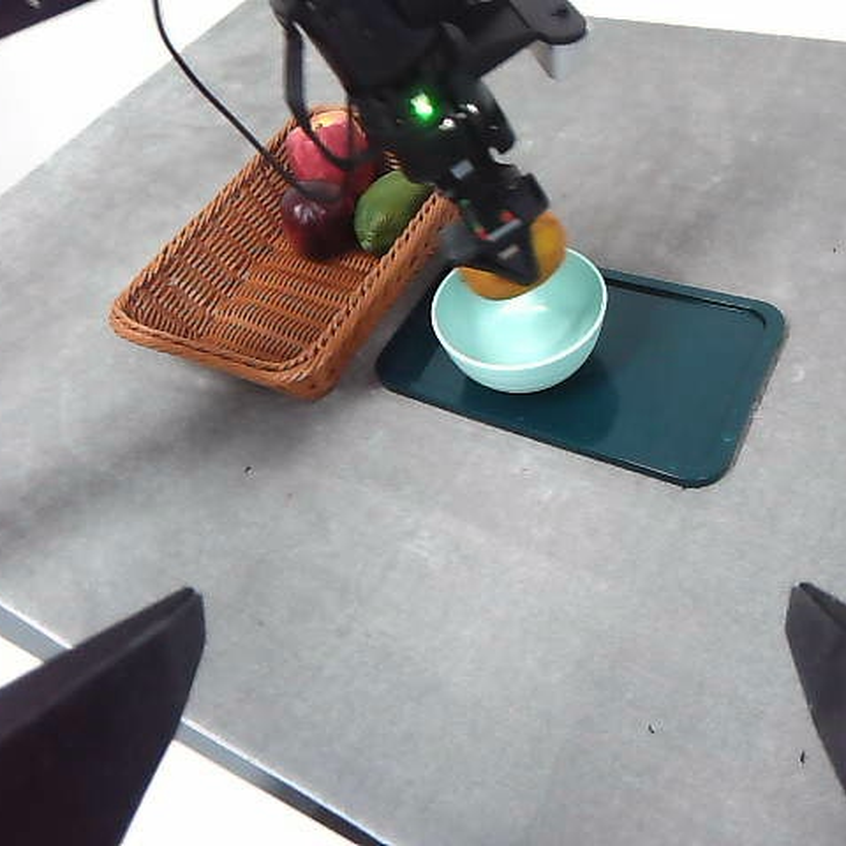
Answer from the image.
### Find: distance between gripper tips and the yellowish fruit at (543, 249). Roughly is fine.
Around 39 centimetres to the yellowish fruit at (543, 249).

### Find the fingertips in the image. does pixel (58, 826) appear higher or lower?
In the image, pixel (58, 826) appears lower than the fingertips.

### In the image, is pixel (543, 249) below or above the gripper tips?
Pixel (543, 249) appears above the gripper tips in the image.

